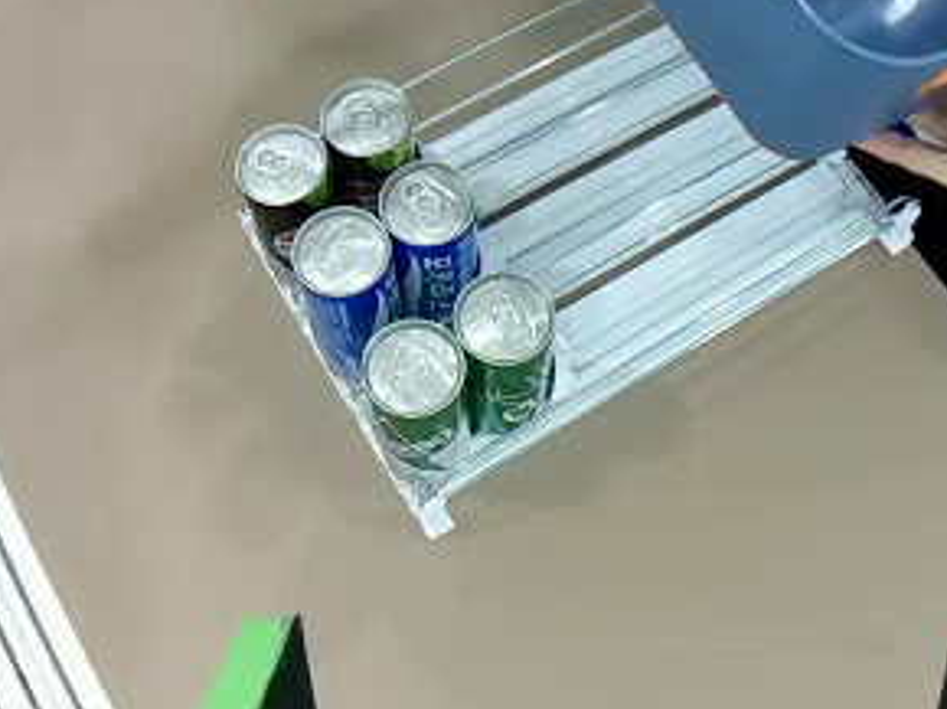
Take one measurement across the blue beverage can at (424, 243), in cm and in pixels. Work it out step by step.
Real span ≈ 4.3 cm
Edge pixels: (395, 250), (475, 231)
Span in the image = √((475 − 395)² + (250 − 231)²) = 82 px
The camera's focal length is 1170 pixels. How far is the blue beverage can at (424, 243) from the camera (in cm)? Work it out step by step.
Distance = focal length × real span / span in the image = 1170 × 4.3 / 82 = 61.4 cm
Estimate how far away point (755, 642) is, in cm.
67.5
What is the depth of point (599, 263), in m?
0.76
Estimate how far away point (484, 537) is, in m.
0.69
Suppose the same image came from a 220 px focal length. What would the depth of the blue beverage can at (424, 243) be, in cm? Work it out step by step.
Distance = focal length × real span / span in the image = 220 × 4.3 / 82 = 11.5 cm
